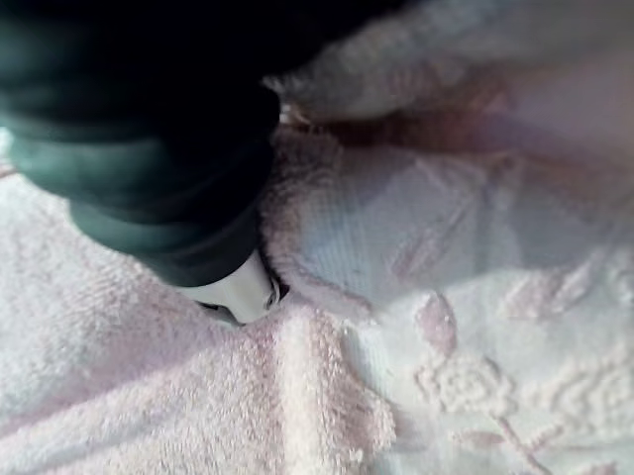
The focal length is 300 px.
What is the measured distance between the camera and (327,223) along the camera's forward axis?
91 mm

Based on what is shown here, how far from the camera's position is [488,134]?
82 mm

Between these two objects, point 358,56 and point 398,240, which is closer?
point 358,56

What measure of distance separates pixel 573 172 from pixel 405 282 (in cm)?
5.4

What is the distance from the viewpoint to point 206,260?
0.073 m

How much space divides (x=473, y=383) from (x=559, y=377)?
0.023 m

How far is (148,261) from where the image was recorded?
71 millimetres

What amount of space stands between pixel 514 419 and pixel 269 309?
0.084m

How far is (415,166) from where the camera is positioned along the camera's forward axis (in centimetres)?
8.7

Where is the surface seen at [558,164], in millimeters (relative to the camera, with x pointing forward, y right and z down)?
(81, 68, -23)

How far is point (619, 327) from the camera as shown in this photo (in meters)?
0.079

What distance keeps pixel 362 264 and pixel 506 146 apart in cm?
5.2

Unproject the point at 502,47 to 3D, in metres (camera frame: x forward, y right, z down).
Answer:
(0.070, 0.046, -0.048)

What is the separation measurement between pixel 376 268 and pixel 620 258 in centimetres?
6.5

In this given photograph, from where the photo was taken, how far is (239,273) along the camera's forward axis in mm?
79

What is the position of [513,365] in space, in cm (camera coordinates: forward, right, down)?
(8.8, 6.1, 3.5)

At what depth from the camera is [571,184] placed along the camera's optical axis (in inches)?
3.18

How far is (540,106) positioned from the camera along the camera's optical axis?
0.078 m

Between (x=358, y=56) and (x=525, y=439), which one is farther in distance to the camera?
(x=525, y=439)

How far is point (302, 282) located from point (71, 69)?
0.070m
